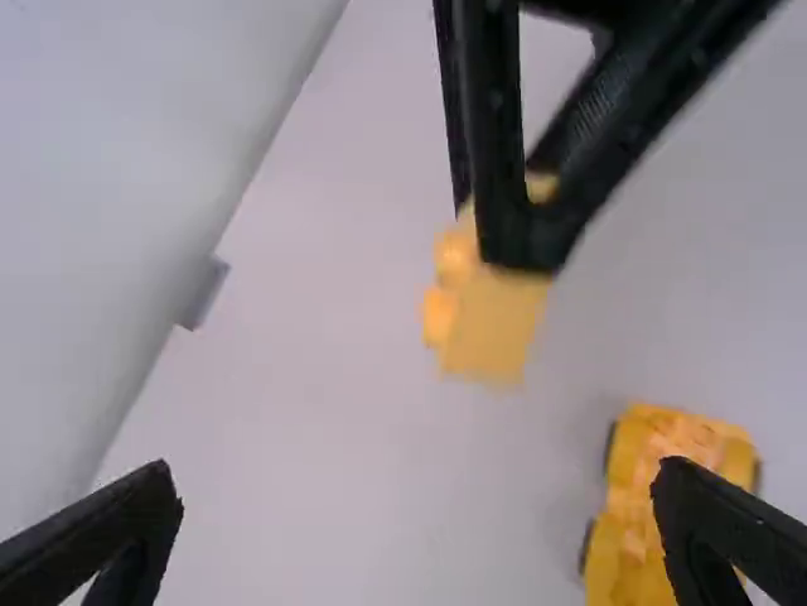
how far should the hand go to the side and up or down to be in front of the yellow car at [623, 571]
Report lengths in cm.
Right 8.9 centimetres, down 12.0 centimetres.

If the end effector travels 11 centimetres straight along where it's pointed, does it stop short of the yellow car at [623, 571]? (Y/N)
N.

